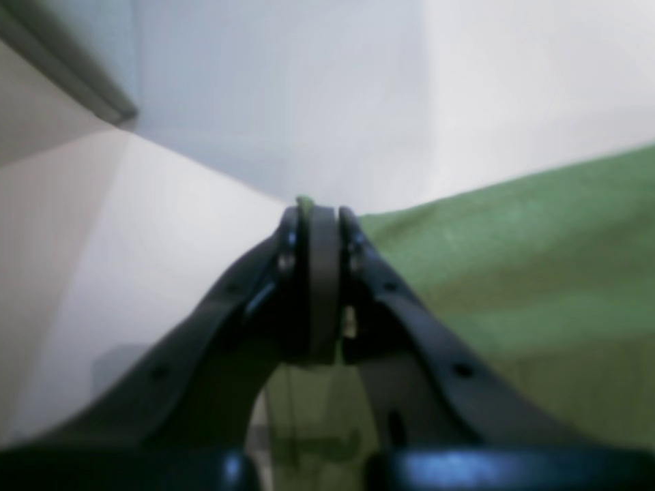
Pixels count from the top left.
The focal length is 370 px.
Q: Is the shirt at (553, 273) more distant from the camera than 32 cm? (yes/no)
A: No.
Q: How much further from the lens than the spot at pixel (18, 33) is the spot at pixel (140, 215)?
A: ~7.3 cm.
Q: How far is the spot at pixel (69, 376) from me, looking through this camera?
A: ~20.0 cm.
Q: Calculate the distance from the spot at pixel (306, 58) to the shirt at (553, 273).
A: ~17.6 cm.
